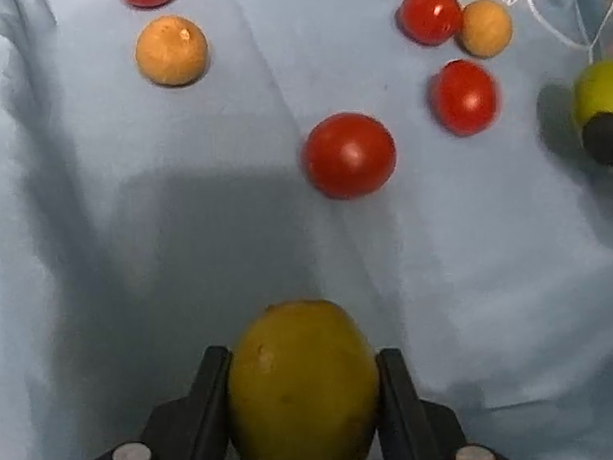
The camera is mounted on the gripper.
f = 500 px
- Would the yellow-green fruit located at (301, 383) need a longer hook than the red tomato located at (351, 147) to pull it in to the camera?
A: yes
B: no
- B
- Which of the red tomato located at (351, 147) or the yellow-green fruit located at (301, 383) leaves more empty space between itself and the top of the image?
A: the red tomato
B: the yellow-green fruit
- B
